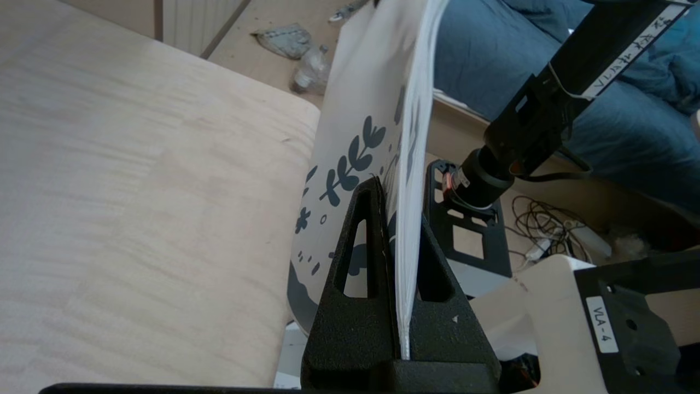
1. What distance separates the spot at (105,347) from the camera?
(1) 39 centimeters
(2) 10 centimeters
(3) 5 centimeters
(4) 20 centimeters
4
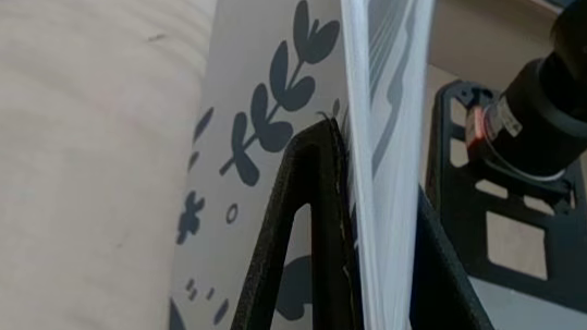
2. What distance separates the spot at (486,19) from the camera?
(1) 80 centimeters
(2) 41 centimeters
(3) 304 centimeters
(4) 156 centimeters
4
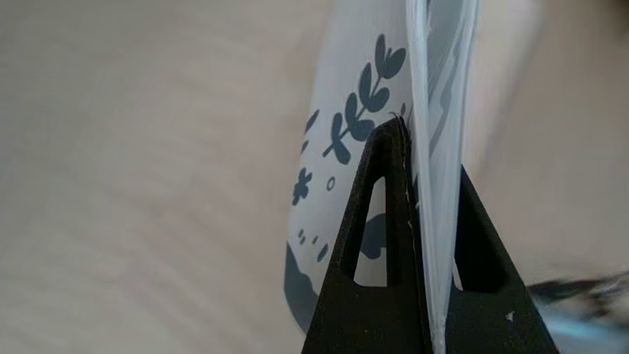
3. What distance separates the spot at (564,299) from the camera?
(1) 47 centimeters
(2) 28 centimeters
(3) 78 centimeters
3
